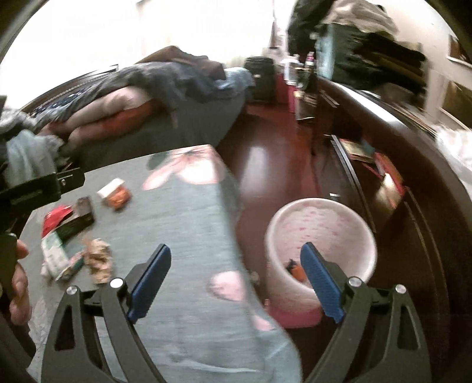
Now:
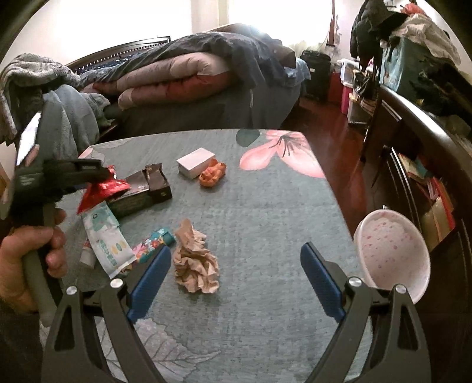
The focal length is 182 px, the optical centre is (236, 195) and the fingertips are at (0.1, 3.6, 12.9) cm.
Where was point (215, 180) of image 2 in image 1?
[121, 203]
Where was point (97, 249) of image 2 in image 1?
[48, 261]
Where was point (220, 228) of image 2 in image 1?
[120, 238]
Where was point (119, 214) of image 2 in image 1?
[63, 237]
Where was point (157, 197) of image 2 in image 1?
[86, 221]
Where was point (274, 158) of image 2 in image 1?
[172, 175]
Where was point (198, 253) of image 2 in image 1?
[97, 256]
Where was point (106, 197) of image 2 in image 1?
[55, 225]
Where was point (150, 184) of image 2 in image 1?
[79, 213]
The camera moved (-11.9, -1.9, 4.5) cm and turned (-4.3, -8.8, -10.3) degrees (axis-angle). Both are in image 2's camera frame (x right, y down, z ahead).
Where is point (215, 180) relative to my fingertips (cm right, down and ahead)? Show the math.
In image 1: (121, 203)
Lens distortion: too large to triangulate
Estimated depth ≈ 23.3 cm
Right of the camera = (x - centre x) · depth / focal length = (215 - 236) · 23.3 / 182 = -2.7 cm
Down from the camera = (y - centre y) · depth / focal length = (180 - 195) · 23.3 / 182 = -1.9 cm
From the fingertips = (right, down, depth) - fingertips = (-2.7, -1.9, 23.3) - (0.1, 3.6, 12.9) = (-2.8, -5.5, 10.4) cm
Between the fingers? no
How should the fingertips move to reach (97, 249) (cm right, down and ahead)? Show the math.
In image 1: (48, 261)
Lens distortion: too large to triangulate
Estimated depth ≈ 14.3 cm
Right of the camera ≈ -14.6 cm
Down from the camera ≈ 5.6 cm
From the fingertips = (right, down, depth) - fingertips = (-14.6, 5.6, 14.3) - (0.1, 3.6, 12.9) = (-14.7, 2.0, 1.4) cm
Between the fingers? no
